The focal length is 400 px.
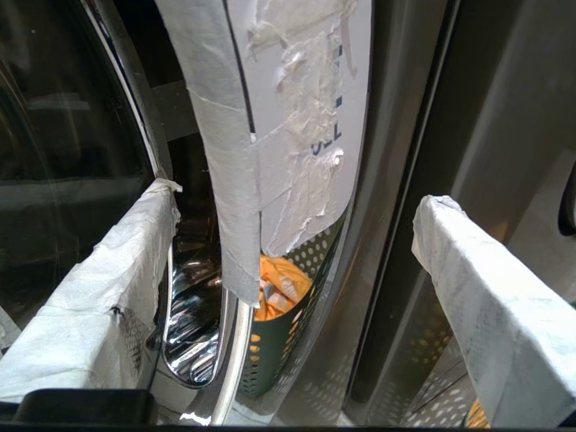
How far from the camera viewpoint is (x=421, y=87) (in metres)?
0.197

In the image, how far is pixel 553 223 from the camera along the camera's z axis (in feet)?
1.101

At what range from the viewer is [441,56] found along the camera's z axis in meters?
0.187

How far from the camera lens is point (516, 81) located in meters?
0.202

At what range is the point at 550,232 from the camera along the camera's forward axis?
34.3cm

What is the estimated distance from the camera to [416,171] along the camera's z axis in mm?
233

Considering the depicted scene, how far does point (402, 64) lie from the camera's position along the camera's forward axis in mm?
184

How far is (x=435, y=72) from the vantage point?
0.631 feet

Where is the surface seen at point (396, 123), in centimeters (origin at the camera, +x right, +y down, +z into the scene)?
(5.5, -4.8, 20.8)

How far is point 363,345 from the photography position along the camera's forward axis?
0.368 m
